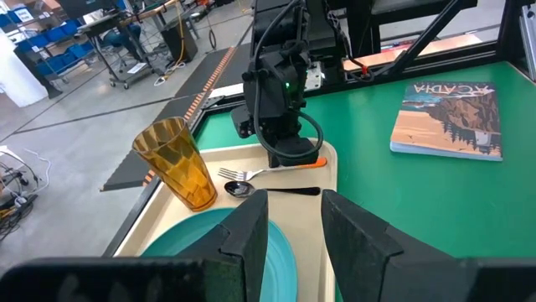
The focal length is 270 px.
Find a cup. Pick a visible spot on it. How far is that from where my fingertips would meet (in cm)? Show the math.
Where the fingertips would meet: at (295, 201), depth: about 11.0 cm
Cup: at (164, 146), depth: about 41.7 cm
Ahead = object depth - fingertip depth = 41.7 - 11.0 = 30.7 cm
Right of the fingertips: about -17.3 cm
Down from the fingertips: about -3.1 cm
Straight-line distance = sqrt(ahead^2 + right^2 + down^2) = sqrt(30.7^2 + (-17.3)^2 + (-3.1)^2) = 35.4 cm
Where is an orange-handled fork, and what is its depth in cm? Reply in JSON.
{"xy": [235, 175], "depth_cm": 54.9}
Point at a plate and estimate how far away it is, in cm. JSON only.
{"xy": [280, 277], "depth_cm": 34.8}
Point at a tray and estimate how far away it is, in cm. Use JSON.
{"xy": [295, 209], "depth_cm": 44.3}
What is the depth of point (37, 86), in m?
4.977
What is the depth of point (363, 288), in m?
0.070
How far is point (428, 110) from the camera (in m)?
0.511
